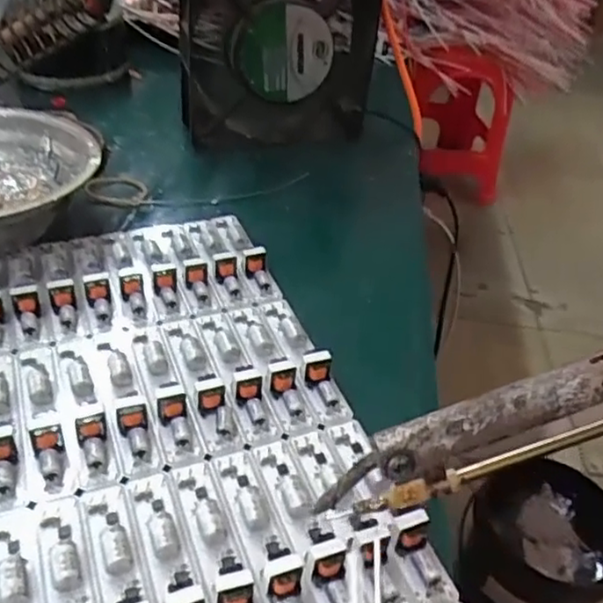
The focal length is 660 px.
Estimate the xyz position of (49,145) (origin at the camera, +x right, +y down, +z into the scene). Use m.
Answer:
(-0.143, -0.088, 0.371)

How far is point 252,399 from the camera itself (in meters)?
0.259

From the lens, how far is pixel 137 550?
21.2 centimetres

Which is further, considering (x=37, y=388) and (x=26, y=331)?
(x=26, y=331)

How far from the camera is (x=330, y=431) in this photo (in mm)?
257

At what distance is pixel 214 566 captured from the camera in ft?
0.694

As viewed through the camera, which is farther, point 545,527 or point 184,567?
point 545,527

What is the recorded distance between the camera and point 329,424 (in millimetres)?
260

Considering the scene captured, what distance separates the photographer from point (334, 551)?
20.7cm

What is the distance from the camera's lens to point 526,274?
5.180 feet

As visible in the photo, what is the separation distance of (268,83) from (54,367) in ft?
0.800

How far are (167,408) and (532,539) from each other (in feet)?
2.733

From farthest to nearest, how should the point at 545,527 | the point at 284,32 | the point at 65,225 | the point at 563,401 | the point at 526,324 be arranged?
the point at 526,324
the point at 545,527
the point at 284,32
the point at 65,225
the point at 563,401

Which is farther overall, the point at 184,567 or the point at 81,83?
the point at 81,83

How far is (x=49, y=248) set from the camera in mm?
334

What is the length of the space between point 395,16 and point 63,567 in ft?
1.822

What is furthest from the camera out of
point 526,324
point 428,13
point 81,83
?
point 526,324

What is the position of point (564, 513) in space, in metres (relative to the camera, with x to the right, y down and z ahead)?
(0.371, 0.299, 0.954)

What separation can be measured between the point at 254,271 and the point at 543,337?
1257 mm

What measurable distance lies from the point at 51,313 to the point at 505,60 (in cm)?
49.8

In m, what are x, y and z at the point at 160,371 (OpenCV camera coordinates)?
(-0.057, 0.028, 0.270)

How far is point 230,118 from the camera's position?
1.423 ft

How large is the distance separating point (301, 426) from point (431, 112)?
2059mm
